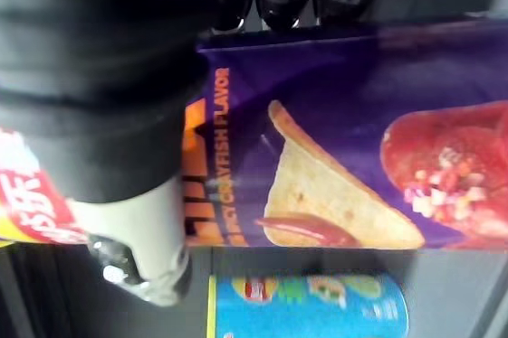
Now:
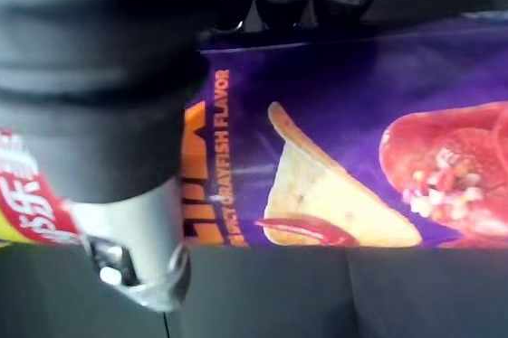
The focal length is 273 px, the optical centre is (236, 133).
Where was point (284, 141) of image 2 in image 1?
moved
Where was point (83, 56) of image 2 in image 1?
on the gripper
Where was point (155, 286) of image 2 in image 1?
on the gripper
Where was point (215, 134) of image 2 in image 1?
moved
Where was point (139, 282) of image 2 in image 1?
on the gripper
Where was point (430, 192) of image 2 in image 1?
moved
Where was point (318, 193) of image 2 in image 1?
moved
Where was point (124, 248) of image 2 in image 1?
on the gripper
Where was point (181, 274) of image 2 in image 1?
on the gripper
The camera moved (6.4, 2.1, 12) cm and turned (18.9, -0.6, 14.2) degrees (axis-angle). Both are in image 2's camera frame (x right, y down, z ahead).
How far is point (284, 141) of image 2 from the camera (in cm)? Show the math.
Match in image 1: it moved, so can't triangulate
Depth: about 6.9 cm
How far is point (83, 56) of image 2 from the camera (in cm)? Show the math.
Match in image 1: it moves with the camera, so can't triangulate
Depth: about 4.8 cm
